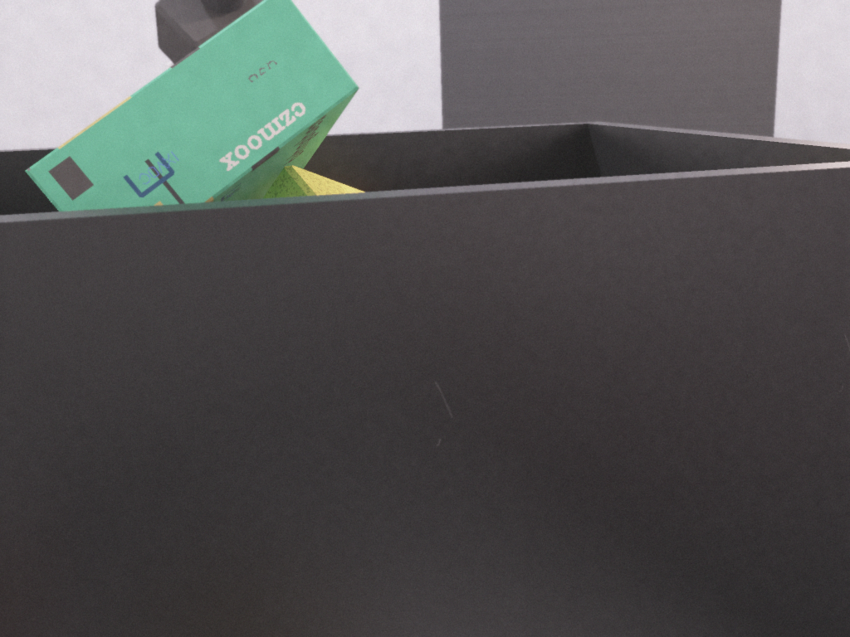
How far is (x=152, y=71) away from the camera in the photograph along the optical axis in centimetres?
374.7

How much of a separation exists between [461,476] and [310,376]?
4.9 cm

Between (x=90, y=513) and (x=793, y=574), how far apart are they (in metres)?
0.202

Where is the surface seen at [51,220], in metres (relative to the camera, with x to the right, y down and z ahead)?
(-0.081, -0.021, 0.209)

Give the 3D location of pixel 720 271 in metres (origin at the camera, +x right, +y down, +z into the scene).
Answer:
(0.079, -0.013, 0.257)

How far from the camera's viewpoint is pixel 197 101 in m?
0.275

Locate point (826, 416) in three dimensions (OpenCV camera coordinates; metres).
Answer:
(0.116, 0.028, 0.278)

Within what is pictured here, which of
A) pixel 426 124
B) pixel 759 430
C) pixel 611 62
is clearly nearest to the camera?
pixel 759 430

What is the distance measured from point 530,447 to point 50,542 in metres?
0.121

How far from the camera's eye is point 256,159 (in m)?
0.279

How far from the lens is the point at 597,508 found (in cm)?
26.4

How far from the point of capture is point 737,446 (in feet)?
0.892

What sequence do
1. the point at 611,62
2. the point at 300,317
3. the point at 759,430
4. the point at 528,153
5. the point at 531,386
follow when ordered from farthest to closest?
the point at 611,62 > the point at 528,153 > the point at 759,430 > the point at 531,386 > the point at 300,317

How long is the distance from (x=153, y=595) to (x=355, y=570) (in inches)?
1.99

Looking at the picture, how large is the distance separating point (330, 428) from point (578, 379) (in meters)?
0.067

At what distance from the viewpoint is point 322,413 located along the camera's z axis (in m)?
0.236

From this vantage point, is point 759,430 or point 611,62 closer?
point 759,430

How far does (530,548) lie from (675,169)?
219 millimetres

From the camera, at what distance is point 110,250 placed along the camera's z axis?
214 millimetres

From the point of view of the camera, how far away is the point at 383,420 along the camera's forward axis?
0.790ft

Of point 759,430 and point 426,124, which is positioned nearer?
point 759,430

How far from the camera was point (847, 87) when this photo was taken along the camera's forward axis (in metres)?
3.333

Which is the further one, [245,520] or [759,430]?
[759,430]
